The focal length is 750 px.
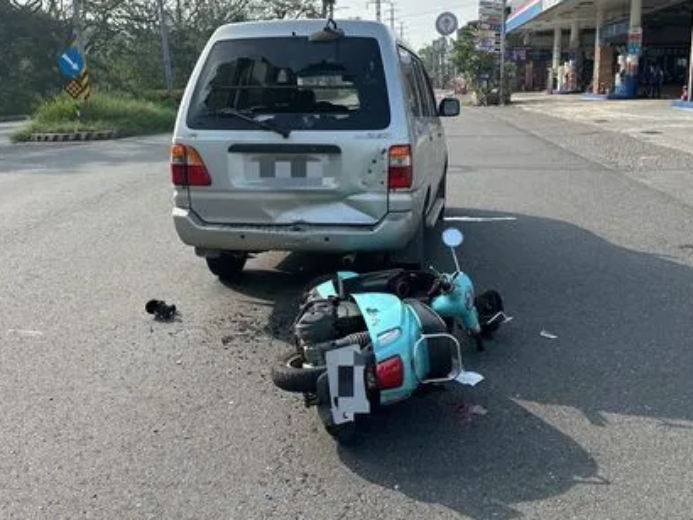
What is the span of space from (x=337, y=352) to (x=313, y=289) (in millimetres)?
1067

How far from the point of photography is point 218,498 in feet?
10.1

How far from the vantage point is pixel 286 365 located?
3728 mm

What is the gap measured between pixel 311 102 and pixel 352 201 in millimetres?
736

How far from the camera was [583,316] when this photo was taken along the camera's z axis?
16.9ft

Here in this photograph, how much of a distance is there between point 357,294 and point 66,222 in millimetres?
5727

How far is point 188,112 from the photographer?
5.08 metres

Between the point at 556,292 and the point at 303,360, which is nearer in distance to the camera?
the point at 303,360

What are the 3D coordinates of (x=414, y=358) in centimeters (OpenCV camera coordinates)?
(32, 46, 348)

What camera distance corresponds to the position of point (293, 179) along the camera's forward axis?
4906 mm

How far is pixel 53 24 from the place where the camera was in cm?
4975

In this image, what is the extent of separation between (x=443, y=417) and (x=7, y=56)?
4894 centimetres

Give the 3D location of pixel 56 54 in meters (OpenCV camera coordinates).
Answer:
(-19.00, -13.47, 49.14)

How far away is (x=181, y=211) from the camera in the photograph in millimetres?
5187

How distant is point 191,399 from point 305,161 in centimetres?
173

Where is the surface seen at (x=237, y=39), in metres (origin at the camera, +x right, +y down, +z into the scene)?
(-0.75, -1.52, 5.15)

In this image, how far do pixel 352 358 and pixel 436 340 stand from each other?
17.8 inches

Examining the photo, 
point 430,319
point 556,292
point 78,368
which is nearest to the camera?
point 430,319

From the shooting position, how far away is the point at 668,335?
478 cm

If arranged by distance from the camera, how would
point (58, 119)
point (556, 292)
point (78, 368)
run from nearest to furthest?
point (78, 368) → point (556, 292) → point (58, 119)

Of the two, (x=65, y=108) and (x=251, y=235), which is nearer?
(x=251, y=235)

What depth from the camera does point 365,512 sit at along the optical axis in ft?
9.73

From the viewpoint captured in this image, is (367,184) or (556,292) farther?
(556,292)
